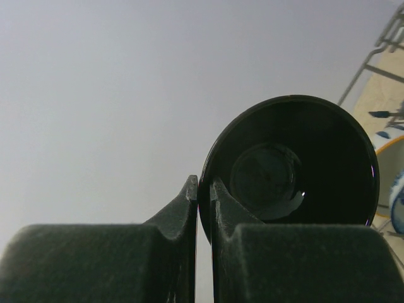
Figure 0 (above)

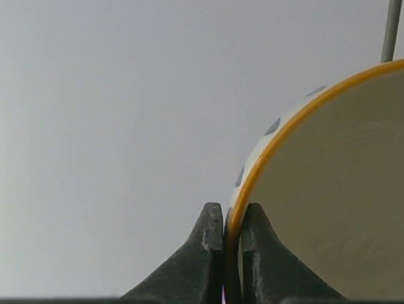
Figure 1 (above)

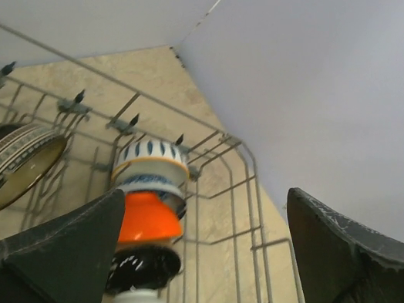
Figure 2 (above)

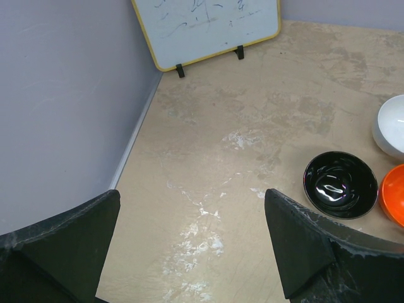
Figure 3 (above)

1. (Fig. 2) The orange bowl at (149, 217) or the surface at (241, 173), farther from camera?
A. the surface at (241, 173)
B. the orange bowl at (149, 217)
A
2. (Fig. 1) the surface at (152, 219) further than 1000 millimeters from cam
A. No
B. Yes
A
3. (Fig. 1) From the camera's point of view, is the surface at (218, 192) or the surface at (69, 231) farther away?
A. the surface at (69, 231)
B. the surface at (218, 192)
A
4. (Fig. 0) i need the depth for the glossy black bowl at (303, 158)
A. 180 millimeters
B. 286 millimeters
A
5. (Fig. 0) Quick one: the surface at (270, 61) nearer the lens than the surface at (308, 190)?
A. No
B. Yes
A
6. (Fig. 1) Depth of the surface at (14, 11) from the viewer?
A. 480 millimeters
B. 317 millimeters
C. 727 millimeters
A
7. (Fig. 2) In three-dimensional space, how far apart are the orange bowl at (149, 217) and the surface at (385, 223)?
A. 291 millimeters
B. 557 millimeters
B
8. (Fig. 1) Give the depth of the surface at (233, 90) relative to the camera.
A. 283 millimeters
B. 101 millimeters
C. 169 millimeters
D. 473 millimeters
D
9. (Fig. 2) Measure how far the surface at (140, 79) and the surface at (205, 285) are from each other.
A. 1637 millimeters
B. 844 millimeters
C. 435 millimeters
C
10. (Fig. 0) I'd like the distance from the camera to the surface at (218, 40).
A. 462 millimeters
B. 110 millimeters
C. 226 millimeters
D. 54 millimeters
A
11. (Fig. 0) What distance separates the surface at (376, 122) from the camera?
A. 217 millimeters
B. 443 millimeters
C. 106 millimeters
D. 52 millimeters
B
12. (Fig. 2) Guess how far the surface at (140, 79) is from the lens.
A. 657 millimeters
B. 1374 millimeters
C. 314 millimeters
A
